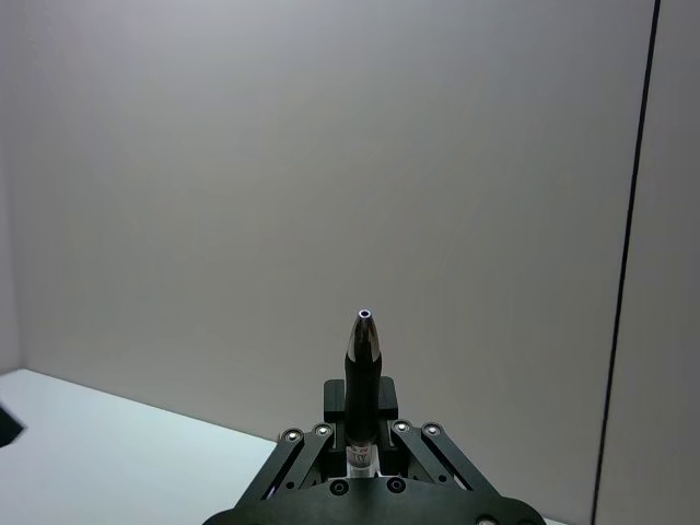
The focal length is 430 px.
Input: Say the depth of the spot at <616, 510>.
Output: 43.6 cm.
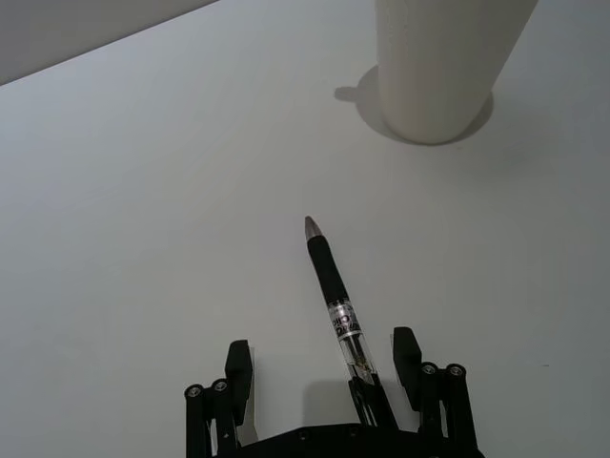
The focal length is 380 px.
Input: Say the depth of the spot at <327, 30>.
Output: 30.9 cm.
